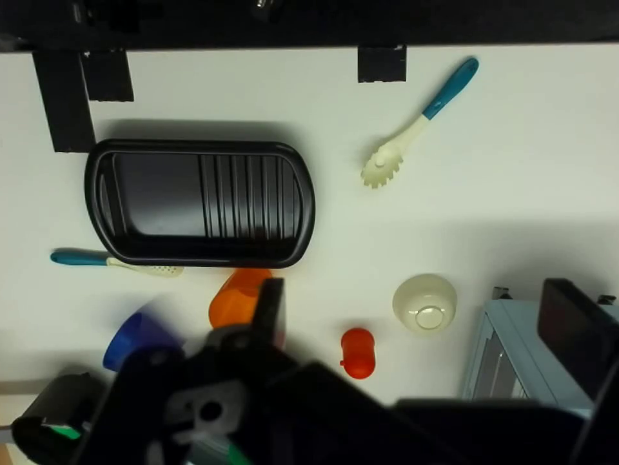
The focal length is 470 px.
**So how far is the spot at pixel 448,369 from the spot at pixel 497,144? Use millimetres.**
323 mm.

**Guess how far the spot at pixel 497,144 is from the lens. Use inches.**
20.3 in.

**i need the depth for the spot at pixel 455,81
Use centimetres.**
48.0 cm.

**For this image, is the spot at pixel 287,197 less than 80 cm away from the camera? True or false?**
True.

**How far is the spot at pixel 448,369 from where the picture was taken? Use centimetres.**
66.1 cm.

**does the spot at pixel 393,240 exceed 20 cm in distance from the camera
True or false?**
True.

